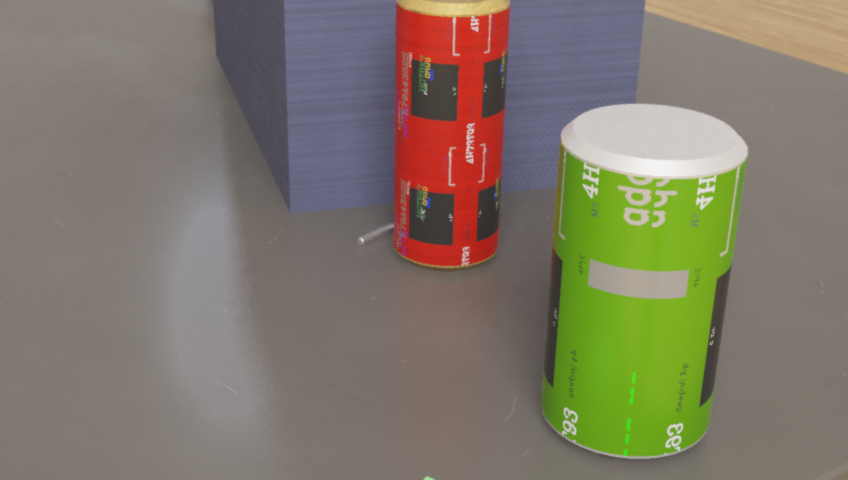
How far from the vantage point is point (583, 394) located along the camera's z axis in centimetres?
45.1

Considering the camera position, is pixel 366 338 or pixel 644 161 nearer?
pixel 644 161

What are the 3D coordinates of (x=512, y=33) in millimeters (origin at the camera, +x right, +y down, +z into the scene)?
(47, -111, 652)

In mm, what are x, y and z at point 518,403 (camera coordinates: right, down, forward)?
(38, 66, 494)

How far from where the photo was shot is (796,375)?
1.699ft

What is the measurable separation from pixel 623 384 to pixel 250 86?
392 mm

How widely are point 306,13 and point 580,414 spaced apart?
0.268 meters

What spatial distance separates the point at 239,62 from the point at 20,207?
0.194 metres

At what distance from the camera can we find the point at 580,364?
0.447m

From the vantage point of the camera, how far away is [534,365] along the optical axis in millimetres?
521

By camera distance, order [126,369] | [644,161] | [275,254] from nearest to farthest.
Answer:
[644,161]
[126,369]
[275,254]

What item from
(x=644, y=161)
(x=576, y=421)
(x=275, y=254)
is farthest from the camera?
(x=275, y=254)

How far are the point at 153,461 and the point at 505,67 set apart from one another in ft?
0.802

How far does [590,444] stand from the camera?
457 mm

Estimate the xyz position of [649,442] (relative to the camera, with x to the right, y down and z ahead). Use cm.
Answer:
(8.4, 7.5, 45.1)

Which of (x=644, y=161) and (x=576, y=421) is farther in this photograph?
(x=576, y=421)

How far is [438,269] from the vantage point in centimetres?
59.8

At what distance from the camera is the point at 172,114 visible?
0.798 meters

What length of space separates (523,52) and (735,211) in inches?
10.01

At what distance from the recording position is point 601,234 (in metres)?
0.422

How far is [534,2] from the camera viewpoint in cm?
64.8

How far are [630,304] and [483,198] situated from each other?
0.169 metres
